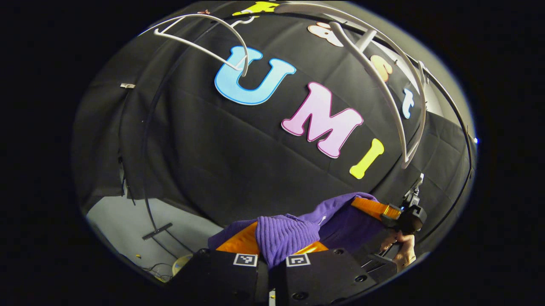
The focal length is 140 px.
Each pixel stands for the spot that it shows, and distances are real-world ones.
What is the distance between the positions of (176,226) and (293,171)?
960 millimetres

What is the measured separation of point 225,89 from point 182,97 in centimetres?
23.0

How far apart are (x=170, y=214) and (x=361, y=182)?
1391 millimetres

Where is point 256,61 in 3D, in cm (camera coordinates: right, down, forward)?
(-7.0, -47.1, 45.6)

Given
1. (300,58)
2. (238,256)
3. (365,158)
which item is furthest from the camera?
(365,158)

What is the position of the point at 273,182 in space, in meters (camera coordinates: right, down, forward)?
(0.003, 0.144, 0.664)

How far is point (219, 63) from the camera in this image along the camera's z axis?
0.449 m

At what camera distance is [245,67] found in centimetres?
45.2

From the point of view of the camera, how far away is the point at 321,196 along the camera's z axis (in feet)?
2.345

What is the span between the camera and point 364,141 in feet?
1.995

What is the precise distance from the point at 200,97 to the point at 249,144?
339 mm

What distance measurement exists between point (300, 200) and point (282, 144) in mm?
375

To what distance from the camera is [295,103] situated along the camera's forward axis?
0.537 m

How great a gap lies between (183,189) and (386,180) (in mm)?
1412

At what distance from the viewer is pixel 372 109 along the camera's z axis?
55.0cm

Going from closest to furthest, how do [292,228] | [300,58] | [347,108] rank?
[292,228] → [300,58] → [347,108]

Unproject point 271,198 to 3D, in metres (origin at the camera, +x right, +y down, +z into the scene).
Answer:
(-0.006, 0.255, 0.703)

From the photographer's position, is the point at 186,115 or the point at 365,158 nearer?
the point at 186,115

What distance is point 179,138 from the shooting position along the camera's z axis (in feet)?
1.850

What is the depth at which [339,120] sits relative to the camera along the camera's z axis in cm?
56.3

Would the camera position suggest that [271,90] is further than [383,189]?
No

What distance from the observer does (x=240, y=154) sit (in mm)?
607

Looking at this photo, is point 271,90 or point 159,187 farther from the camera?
point 159,187
